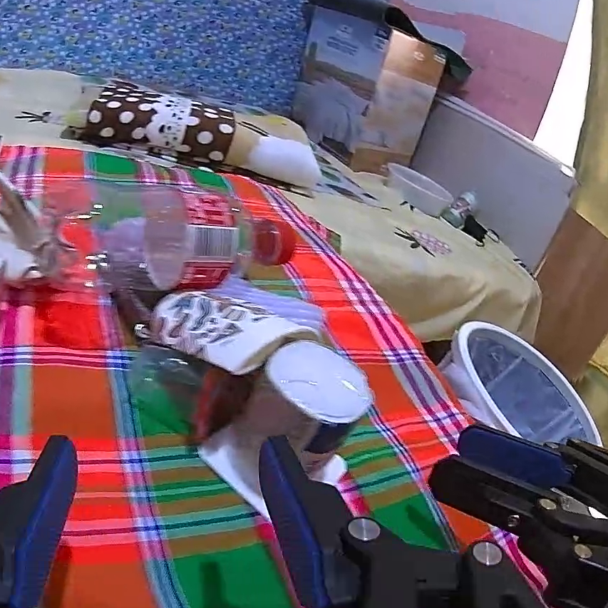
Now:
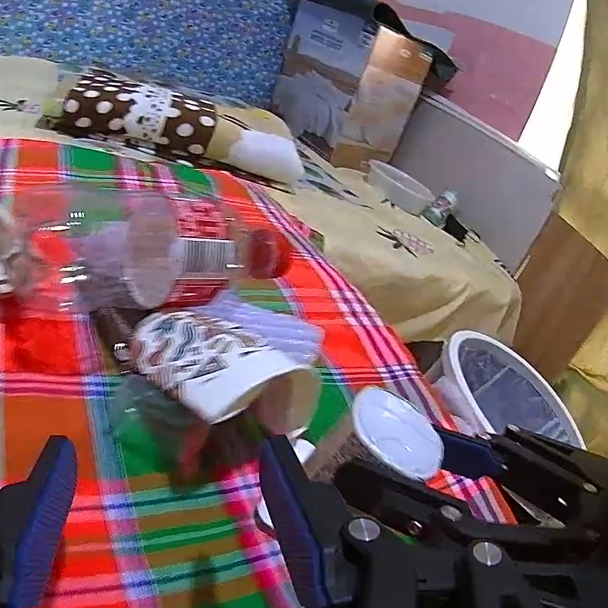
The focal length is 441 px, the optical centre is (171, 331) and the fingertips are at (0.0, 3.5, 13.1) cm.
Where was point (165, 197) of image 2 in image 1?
[178, 191]
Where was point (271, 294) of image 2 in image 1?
[282, 284]
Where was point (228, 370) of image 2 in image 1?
[243, 333]
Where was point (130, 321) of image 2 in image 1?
[148, 302]
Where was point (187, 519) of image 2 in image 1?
[199, 474]
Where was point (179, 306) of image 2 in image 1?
[192, 288]
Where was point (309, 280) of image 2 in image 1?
[319, 271]
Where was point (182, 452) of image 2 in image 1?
[195, 413]
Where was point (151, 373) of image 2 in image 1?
[173, 342]
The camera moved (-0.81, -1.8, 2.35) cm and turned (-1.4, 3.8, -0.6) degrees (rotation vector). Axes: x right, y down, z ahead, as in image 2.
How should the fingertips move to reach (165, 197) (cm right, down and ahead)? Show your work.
In image 1: (178, 191)
Lens distortion: too large to triangulate
Depth: about 20.4 cm
Right of the camera: about -0.3 cm
Down from the camera: about -6.4 cm
From the fingertips = (right, down, depth) - fingertips = (-0.3, -6.4, 20.4) - (0.0, 3.5, 13.1) = (-0.3, -9.9, 7.3) cm
Between the fingers? no
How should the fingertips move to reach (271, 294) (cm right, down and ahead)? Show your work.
In image 1: (282, 284)
Lens distortion: too large to triangulate
Depth: about 32.6 cm
Right of the camera = (x - centre x) * depth / focal length = (271 - 171) * 32.6 / 441 = 7.4 cm
Down from the camera = (y - centre y) * depth / focal length = (294 - 331) * 32.6 / 441 = -2.7 cm
From the fingertips = (right, down, depth) - fingertips = (7.4, -2.7, 32.6) - (0.0, 3.5, 13.1) = (7.4, -6.2, 19.5) cm
Between the fingers? no
